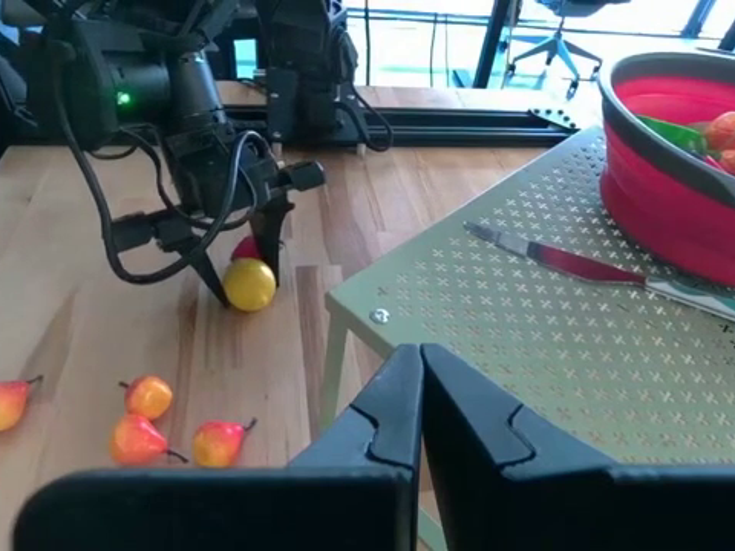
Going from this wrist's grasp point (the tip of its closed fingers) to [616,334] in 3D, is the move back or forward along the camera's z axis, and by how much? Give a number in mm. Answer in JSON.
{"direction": "forward", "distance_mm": 149}

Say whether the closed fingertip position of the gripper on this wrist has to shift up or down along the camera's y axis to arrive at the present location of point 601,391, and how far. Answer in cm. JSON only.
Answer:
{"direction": "down", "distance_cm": 3.6}

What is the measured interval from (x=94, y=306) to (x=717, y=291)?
460mm

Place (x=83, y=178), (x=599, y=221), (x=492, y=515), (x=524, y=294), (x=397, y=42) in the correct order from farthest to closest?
(x=397, y=42)
(x=83, y=178)
(x=599, y=221)
(x=524, y=294)
(x=492, y=515)

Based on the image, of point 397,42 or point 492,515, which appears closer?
point 492,515

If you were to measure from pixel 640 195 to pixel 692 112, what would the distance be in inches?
4.88

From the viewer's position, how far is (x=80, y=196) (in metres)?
0.528

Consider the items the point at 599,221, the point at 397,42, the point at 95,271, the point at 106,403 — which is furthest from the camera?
the point at 397,42

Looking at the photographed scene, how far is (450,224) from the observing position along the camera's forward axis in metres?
0.309

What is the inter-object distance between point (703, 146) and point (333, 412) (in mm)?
293

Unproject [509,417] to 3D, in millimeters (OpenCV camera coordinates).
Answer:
(20, 20, 70)

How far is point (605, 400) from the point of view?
227mm

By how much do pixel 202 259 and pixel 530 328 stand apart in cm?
26.8

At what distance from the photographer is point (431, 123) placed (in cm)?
71.1

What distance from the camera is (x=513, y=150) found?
691 mm

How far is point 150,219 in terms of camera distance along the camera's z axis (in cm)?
37.4

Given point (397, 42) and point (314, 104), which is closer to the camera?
point (314, 104)

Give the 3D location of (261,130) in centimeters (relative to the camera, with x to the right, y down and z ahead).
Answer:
(-13.3, -18.1, 62.4)

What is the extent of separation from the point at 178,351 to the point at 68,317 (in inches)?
3.95

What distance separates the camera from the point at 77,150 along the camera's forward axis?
12.57 inches

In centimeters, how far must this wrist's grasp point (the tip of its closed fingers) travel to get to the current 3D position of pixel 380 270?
16.5

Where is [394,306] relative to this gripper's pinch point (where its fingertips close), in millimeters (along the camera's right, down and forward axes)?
(1, -2, 146)

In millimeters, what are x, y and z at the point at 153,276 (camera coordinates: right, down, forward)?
(-157, 1, 368)

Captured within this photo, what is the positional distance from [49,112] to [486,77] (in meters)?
2.752

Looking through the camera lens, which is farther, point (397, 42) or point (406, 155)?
point (397, 42)

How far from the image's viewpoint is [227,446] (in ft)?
1.075

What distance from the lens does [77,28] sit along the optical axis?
0.957 feet
